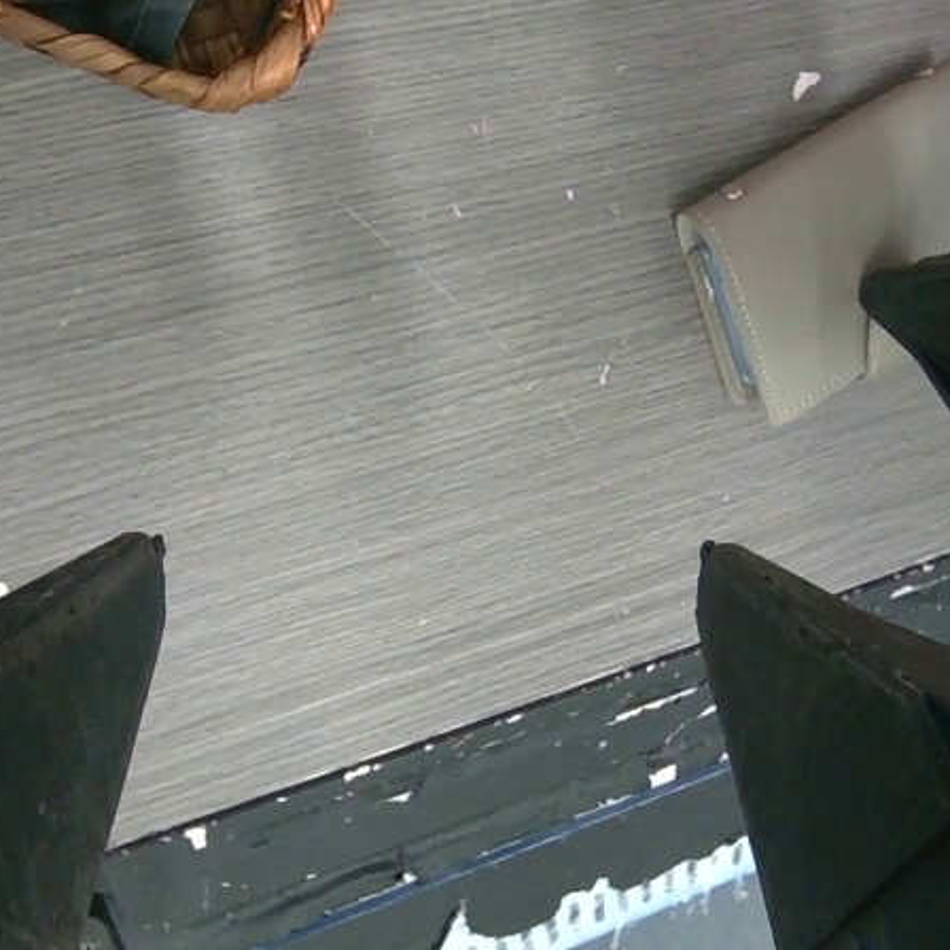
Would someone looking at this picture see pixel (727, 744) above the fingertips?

No.

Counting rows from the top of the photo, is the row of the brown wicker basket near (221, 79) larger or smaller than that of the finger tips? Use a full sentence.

The row number is smaller for the brown wicker basket near (221, 79).

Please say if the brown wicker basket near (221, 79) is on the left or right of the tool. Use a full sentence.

The brown wicker basket near (221, 79) lies to the gripper's left.

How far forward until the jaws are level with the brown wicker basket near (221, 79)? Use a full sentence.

To be level with the brown wicker basket near (221, 79), the gripper must still advance 2.3 inches.

